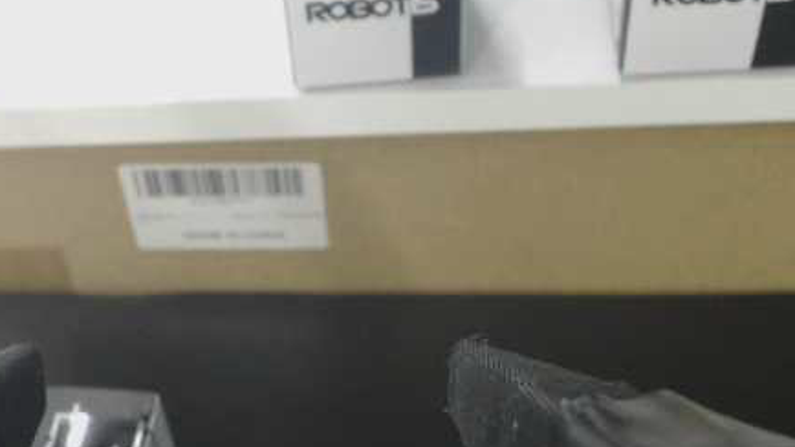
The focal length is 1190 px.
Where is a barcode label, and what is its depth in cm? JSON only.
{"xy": [224, 206], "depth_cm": 41.1}
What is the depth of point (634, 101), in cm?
33.2
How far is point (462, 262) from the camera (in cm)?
41.9
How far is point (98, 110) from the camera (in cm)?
35.7
